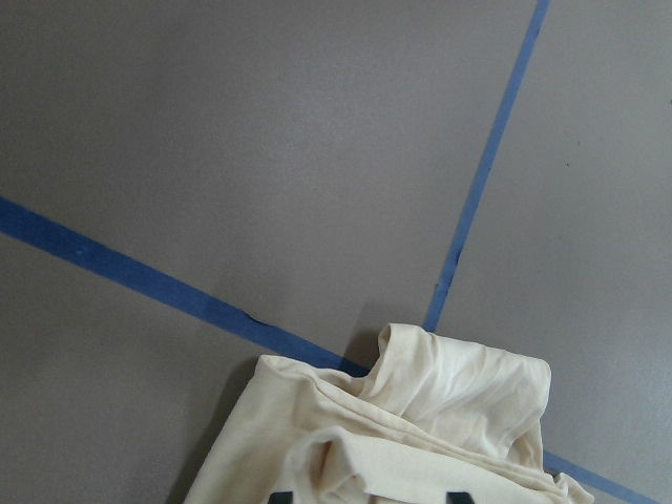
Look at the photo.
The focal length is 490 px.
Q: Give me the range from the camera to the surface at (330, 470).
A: It's about 0.186 m away.
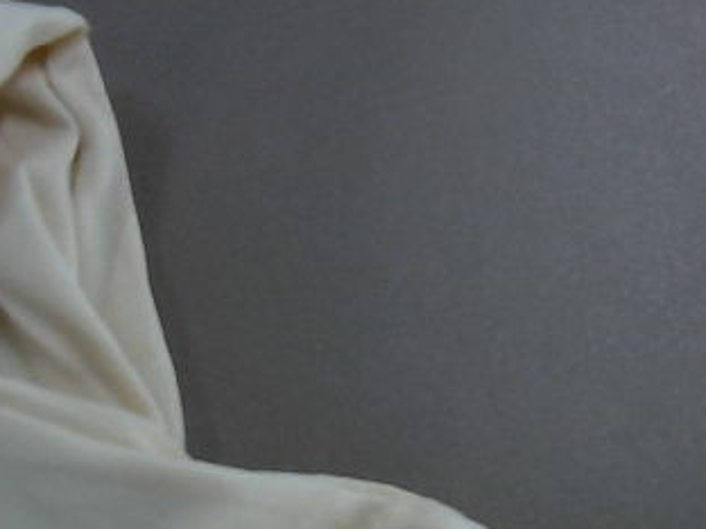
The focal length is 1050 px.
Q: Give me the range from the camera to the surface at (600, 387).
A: It's about 0.183 m away.
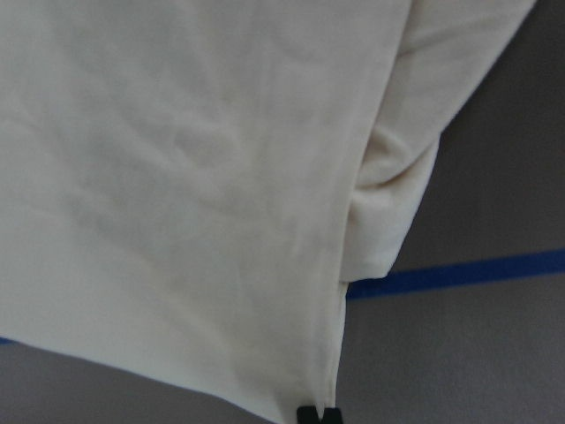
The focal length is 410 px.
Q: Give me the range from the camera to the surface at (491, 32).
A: It's about 0.147 m away.
